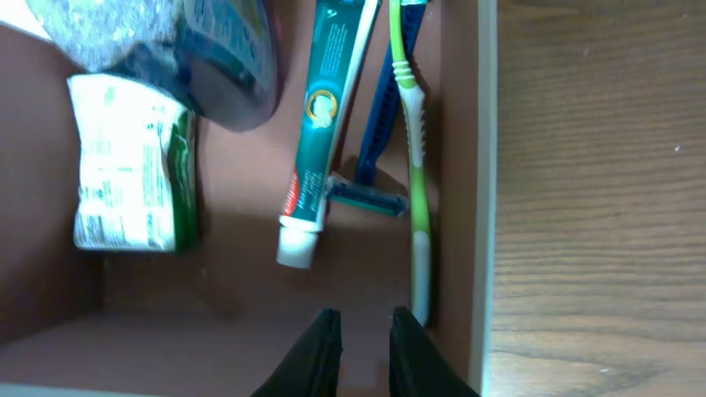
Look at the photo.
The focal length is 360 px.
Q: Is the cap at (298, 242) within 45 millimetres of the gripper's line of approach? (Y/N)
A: Y.
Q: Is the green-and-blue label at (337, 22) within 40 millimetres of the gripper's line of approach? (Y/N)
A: N.
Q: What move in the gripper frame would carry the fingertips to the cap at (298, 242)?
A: Left 27 millimetres, down 20 millimetres and forward 72 millimetres.
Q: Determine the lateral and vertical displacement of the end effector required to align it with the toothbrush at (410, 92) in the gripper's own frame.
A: Right 28 millimetres and up 42 millimetres.
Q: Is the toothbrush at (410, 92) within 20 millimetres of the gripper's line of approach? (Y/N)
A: N.
